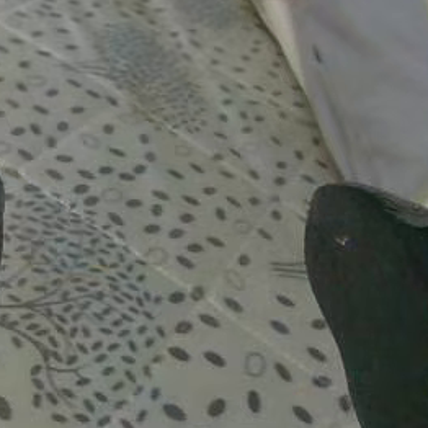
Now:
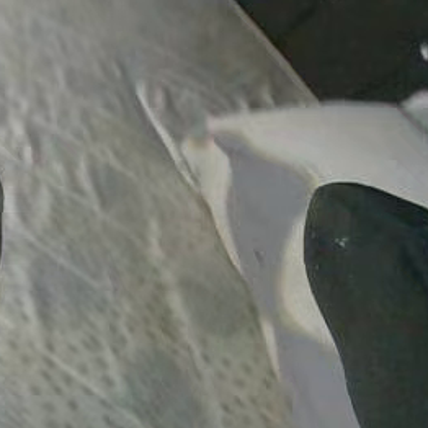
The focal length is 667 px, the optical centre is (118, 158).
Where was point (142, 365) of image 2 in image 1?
[115, 39]
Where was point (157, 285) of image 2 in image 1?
out of view
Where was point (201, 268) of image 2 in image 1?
out of view
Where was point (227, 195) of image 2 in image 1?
out of view
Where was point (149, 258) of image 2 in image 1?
out of view
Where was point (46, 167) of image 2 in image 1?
out of view
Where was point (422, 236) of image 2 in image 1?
on the gripper
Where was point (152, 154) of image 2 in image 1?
out of view
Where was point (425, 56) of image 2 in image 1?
out of view
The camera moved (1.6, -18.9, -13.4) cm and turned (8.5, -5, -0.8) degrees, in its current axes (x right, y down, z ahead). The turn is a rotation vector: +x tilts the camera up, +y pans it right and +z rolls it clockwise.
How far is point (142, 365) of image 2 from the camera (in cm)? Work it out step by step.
Match in image 1: (115, 39)
Lens distortion: small
Corrected for the turn = (115, 39) rotated by (-8.5, 5, 0.8) degrees = (174, 139)
Parallax in y = 139 − 365 = -226 px
Pixels from centre = 139 − 158 = -19 px
Depth = (focal length × move down − pixels from centre × move ahead) / parallax = (667 × (-18.9) − (-19) × (-13.4)) / (-226) = (-12606.3 − 254.6) / (-226) = -12860.9 / (-226) = 56.9 cm
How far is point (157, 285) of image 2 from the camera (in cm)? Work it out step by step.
Match in image 1: out of view, so can't triangulate
Depth by eye ≈ 66.1 cm
